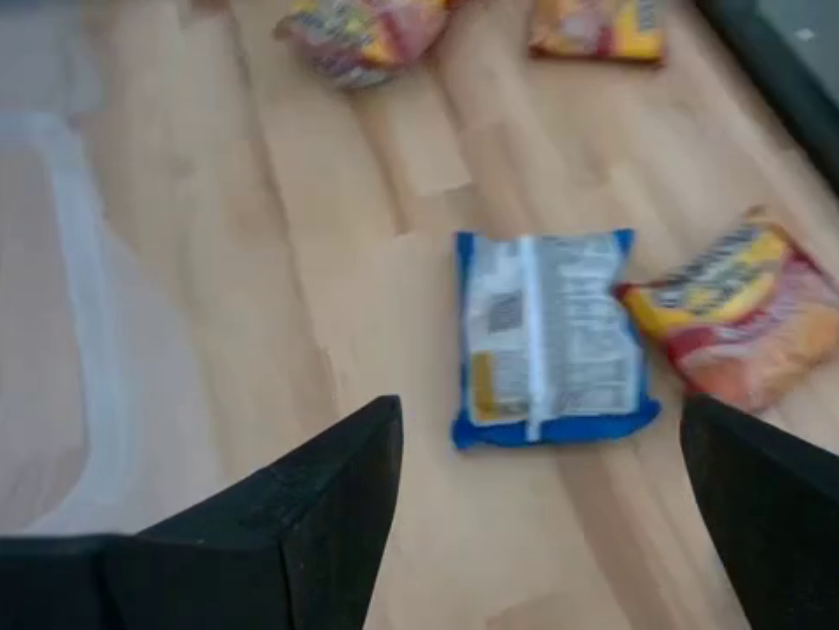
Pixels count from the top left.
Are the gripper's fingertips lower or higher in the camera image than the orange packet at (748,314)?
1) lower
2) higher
1
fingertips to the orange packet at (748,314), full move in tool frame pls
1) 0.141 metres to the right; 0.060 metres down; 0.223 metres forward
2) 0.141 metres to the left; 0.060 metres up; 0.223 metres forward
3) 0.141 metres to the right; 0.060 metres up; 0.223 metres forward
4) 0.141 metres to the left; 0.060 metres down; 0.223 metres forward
1
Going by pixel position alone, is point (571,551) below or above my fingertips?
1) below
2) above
1
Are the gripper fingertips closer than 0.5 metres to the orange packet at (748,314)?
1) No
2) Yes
2
